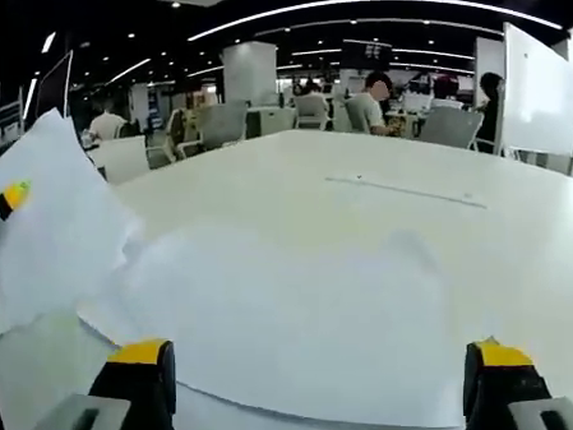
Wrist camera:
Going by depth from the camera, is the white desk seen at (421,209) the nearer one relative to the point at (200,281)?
no
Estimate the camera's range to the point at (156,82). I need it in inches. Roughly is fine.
187 inches
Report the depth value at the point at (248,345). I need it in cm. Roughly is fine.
16 centimeters
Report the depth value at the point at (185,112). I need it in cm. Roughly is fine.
251 centimeters
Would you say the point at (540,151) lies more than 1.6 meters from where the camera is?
no
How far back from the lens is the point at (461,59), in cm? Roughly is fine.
410 centimeters
